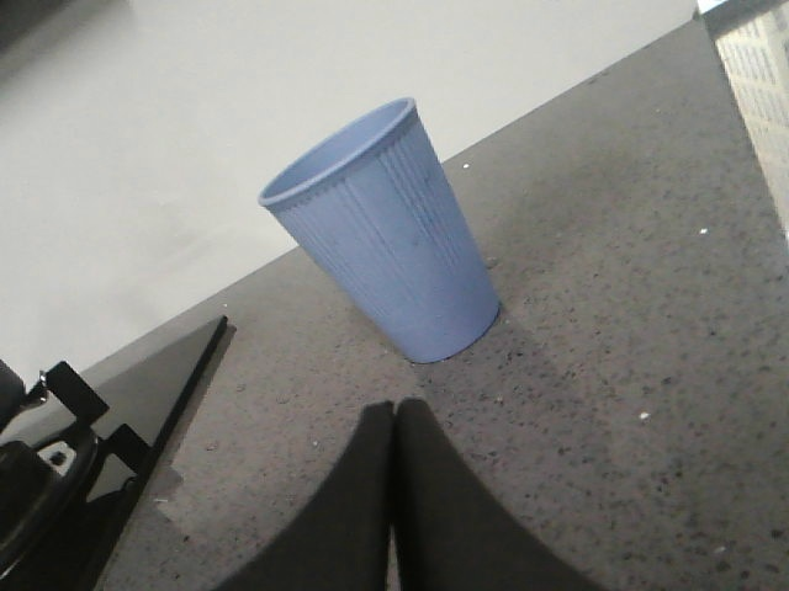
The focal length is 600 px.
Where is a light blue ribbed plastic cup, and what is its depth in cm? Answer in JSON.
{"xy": [367, 203], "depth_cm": 23.9}
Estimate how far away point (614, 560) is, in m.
0.160
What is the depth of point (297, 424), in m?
0.312
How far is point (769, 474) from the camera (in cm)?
15.6
